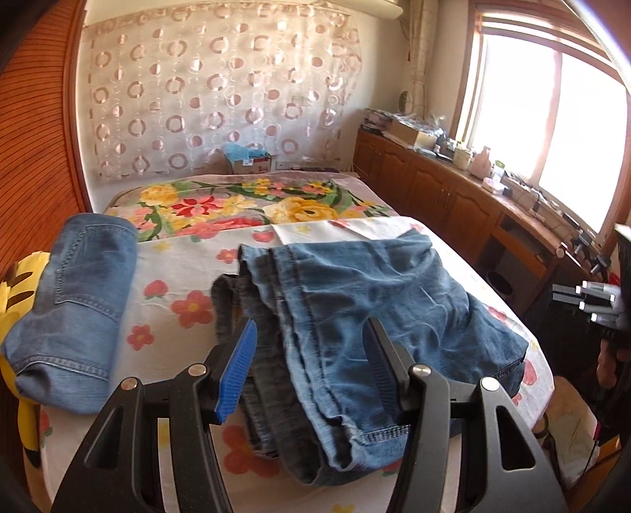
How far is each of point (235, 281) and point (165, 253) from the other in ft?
0.56

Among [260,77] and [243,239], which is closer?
[243,239]

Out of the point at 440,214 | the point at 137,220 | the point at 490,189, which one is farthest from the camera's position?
the point at 440,214

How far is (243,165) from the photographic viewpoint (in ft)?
5.26

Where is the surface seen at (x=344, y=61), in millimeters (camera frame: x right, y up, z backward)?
(291, 1670, -1465)

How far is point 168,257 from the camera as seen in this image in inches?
12.18

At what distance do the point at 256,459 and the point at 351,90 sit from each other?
7.437 ft

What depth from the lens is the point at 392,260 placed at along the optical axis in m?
0.28

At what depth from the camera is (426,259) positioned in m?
0.29

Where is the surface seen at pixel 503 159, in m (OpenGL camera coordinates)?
(1.316, 0.715, -1.135)

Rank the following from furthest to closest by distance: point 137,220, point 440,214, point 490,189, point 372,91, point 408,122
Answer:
point 372,91
point 408,122
point 440,214
point 490,189
point 137,220

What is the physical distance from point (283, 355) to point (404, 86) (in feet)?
7.94

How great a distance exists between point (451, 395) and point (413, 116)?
215.5 centimetres

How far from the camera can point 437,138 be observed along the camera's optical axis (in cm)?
146.1

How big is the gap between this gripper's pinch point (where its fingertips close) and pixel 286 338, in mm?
55

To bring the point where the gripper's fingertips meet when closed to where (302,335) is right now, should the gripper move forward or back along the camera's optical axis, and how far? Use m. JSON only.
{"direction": "forward", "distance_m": 0.052}

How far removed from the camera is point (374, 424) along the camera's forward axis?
0.14 m

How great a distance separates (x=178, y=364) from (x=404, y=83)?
2487 millimetres

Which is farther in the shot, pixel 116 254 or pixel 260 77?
pixel 260 77

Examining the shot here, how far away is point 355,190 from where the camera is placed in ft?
4.23

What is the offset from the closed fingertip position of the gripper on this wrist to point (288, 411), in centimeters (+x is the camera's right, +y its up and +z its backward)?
(-1.4, -6.8, -1.7)

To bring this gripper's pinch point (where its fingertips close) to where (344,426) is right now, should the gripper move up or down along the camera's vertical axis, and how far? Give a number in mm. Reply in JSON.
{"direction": "down", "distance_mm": 70}

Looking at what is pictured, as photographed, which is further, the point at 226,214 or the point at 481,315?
the point at 226,214

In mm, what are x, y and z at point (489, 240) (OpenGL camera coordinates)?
(983, 133, -1059)

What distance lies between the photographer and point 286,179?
1.27m

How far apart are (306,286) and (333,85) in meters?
2.02

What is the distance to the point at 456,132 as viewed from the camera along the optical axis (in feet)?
4.67
